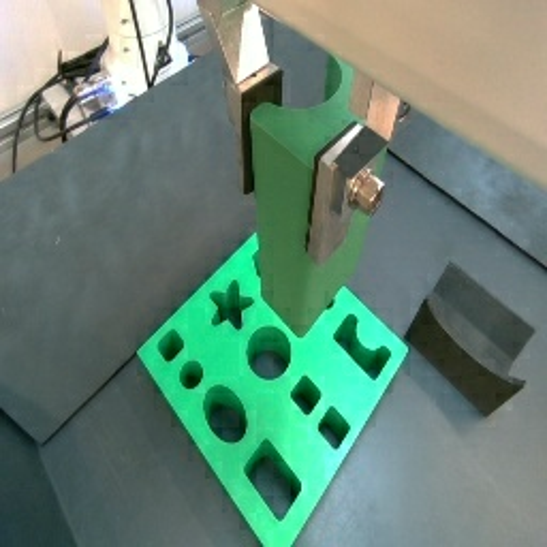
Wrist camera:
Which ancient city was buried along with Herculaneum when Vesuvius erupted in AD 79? Pompeii
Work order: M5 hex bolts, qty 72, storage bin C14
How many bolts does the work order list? 72 bolts
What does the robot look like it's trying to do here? It seems to be fitting a held piece into the matching hole in a board.
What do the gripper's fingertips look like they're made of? Metal, by the look of it
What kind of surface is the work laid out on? It's a flat, dark grey work surface.
What is the distance between the camera and the flat green board located at (x=182, y=353)? Answer in m. 0.390
what is distance of the dark fixture located at (x=471, y=332) to the camera
Answer in m. 0.457
